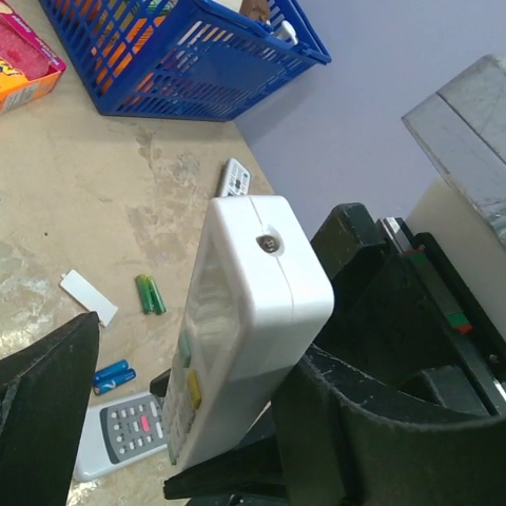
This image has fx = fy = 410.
[request] What's the distance between the gripper's fingertips and the remote control at column 122, row 432? (Unit: inches) Digits only.
[reply] 10
